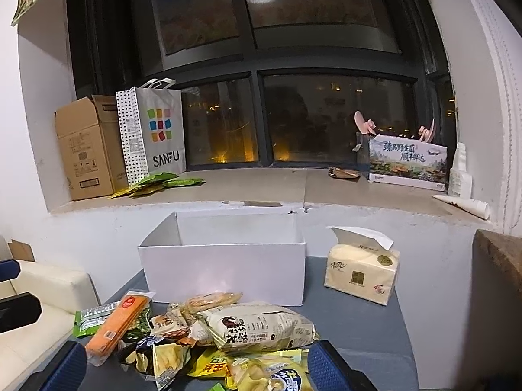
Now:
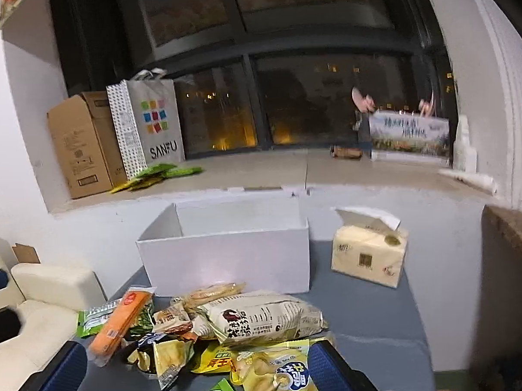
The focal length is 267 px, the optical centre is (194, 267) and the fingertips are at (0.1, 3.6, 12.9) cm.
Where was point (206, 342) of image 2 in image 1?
[203, 348]
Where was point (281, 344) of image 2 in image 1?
[275, 353]
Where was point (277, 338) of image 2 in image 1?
[271, 347]
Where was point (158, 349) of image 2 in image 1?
[157, 352]
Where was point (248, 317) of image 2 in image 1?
[246, 325]
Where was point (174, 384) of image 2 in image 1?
[170, 386]
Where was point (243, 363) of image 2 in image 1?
[239, 368]
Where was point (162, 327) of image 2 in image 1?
[161, 331]
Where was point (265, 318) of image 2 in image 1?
[262, 326]
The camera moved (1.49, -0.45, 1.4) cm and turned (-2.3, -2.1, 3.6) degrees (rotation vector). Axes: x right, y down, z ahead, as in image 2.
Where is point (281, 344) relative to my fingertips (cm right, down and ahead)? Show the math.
Same point in image 1: (275, 353)
Lens distortion: small
With the camera's turn undone = (275, 353) rotated by (2.3, 2.1, -3.6) degrees = (290, 337)
Parallax in x = 290 − 281 = 9 px, too small to triangulate
Depth ≈ 29.4 cm
Right of the camera ≈ 10.3 cm
Down from the camera ≈ 9.2 cm
From the fingertips = (right, down, depth) − fingertips = (10.3, 9.2, 29.4) − (0.1, 3.6, 12.9) = (10.2, 5.6, 16.5) cm
Between the fingers? no
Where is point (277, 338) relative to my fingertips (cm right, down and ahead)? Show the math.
Same point in image 1: (271, 347)
Lens distortion: small
With the camera's turn undone = (271, 347) rotated by (2.3, 2.1, -3.6) degrees = (285, 331)
Parallax in x = 285 − 277 = 8 px, too small to triangulate
Depth ≈ 29.9 cm
Right of the camera ≈ 9.8 cm
Down from the camera ≈ 8.5 cm
From the fingertips = (right, down, depth) − fingertips = (9.8, 8.5, 29.9) − (0.1, 3.6, 12.9) = (9.7, 4.9, 17.0) cm
Between the fingers? no
